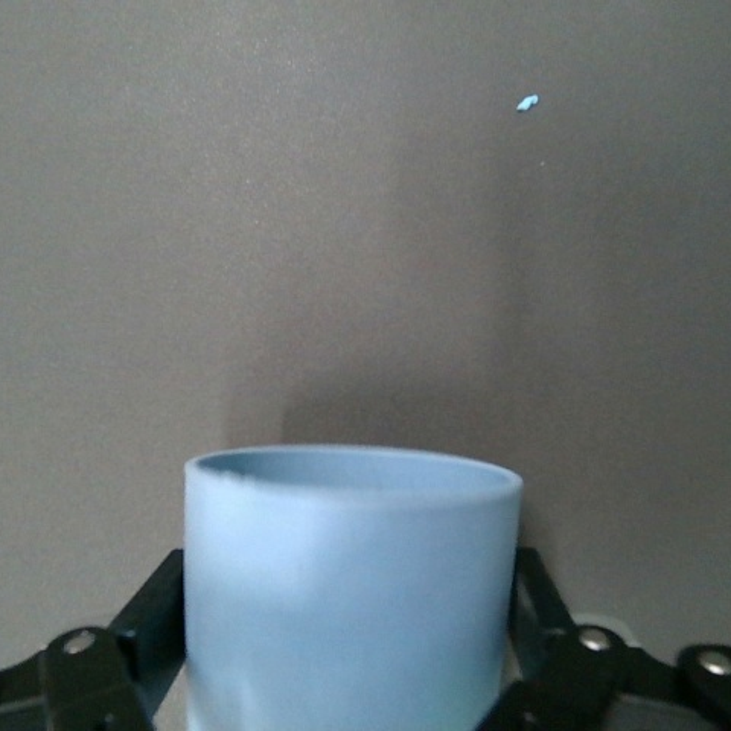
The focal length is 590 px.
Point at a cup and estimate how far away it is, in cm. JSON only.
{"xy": [349, 570], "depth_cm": 11.1}
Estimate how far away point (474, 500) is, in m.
0.121
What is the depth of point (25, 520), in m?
0.185
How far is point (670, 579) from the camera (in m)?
0.173
